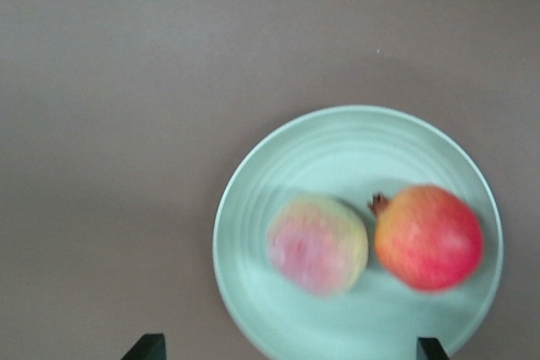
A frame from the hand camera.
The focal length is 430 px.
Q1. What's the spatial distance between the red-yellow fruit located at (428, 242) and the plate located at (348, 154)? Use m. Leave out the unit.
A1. 0.096

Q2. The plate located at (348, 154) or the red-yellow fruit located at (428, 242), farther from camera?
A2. plate

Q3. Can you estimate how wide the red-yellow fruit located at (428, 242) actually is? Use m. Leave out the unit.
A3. 0.073

